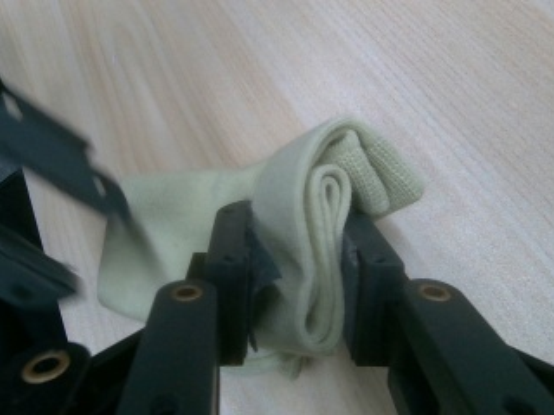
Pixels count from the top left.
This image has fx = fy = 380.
I'm checking: the spot at pixel column 267, row 33 further than 0.07 m from the camera? True or false?
True
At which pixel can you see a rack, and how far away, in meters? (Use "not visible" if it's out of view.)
not visible
Give a pixel on the pale green knitted sock, and its distance along the optical axis in meters. (Use "not visible" if it's out of view.)
column 302, row 225, 0.077 m
At what distance from the camera does the spot at pixel column 464, row 26 appear? Answer in meters. Leave out the unit.
0.129
